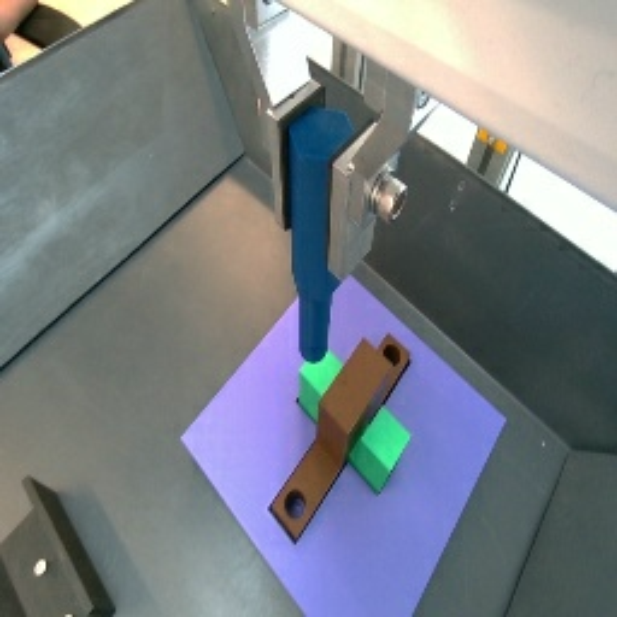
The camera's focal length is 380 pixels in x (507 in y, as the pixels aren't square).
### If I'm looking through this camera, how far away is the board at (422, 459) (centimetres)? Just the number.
35.7

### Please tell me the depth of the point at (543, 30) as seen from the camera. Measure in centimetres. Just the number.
5.5

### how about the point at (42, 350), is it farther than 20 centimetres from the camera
yes

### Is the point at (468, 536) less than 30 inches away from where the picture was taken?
yes

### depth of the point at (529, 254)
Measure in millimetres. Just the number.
377

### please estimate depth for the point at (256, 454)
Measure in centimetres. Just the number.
36.0

